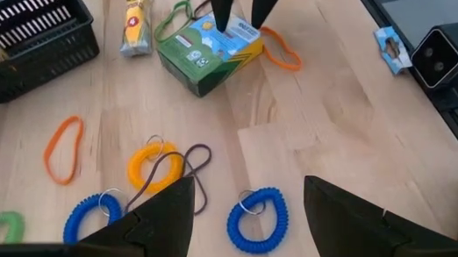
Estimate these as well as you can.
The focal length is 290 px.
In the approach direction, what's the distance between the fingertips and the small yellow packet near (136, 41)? 9.7 in
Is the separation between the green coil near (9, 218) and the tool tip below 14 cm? no
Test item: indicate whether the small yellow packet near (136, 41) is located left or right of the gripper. left
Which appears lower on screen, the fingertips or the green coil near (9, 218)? the green coil near (9, 218)
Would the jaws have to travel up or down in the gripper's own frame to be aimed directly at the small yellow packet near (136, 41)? up
